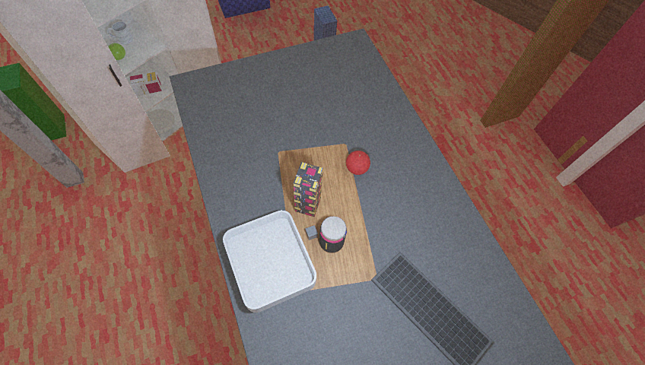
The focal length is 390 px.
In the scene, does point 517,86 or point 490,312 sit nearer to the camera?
point 490,312

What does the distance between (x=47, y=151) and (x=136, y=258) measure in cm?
66.9

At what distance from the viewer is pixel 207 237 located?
206.8 cm

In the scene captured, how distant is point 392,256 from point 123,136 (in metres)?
1.535

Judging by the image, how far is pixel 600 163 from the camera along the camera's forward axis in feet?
6.927

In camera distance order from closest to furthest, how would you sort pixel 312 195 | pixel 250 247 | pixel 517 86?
pixel 312 195
pixel 250 247
pixel 517 86

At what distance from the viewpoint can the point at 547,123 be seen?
237.0 cm

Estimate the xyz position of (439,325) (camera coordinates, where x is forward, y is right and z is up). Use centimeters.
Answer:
(112.2, 33.6, -41.0)

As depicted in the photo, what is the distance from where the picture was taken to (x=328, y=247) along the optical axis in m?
1.185

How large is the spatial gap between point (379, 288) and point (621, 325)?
5.104ft

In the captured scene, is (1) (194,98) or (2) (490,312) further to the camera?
(1) (194,98)

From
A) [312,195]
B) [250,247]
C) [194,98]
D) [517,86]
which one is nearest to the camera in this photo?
[312,195]

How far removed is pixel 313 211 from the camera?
1250mm

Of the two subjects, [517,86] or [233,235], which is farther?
[517,86]

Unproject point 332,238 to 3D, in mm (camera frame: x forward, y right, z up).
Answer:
(1127, 27, -161)

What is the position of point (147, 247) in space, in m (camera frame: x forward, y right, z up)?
(2.031, -0.908, -0.338)

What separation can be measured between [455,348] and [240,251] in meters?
0.688

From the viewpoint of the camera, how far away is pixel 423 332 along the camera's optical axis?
1.118m

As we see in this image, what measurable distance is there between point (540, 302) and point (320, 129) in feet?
4.794

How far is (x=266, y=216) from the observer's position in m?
1.224

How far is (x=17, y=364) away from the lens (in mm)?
1752

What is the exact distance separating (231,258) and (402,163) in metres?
0.671

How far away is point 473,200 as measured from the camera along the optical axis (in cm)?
223.3
